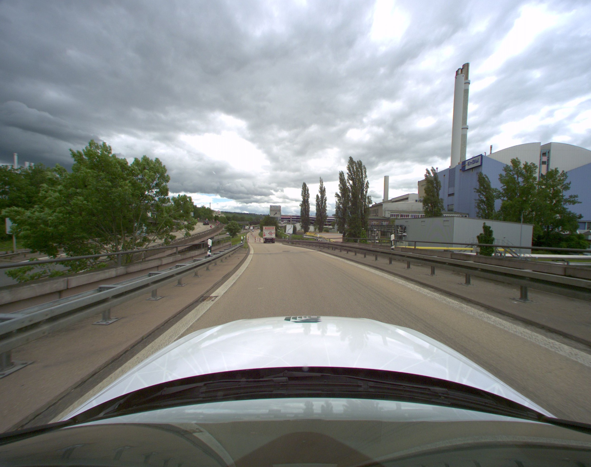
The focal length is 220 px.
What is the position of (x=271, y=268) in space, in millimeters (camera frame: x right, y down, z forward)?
(-1261, 1588, 9787)

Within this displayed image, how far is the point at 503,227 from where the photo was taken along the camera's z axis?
47616mm

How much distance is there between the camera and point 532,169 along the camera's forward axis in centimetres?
5704

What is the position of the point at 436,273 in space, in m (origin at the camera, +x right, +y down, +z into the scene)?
(4.43, 1.32, 7.17)

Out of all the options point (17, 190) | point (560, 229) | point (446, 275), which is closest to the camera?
point (446, 275)

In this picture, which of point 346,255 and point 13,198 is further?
point 13,198

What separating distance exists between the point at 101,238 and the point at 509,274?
655 inches

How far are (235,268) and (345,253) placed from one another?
306 inches

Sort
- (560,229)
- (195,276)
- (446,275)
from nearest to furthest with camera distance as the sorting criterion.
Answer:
1. (446,275)
2. (195,276)
3. (560,229)

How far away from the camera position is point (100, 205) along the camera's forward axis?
9.01 meters

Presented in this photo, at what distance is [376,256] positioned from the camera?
11083 mm

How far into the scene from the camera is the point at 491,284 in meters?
5.62

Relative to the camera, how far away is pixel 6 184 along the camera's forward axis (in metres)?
56.6

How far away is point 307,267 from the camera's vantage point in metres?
9.92

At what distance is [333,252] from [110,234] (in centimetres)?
1369

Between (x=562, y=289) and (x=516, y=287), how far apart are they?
1.97 m

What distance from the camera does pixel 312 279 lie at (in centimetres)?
729

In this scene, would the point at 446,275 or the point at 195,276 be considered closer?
the point at 446,275

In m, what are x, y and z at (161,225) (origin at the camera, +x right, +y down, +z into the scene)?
(-7.79, -0.35, 12.42)

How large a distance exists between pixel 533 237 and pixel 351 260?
74.4m

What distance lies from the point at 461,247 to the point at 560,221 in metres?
47.4

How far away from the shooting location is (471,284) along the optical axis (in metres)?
5.61
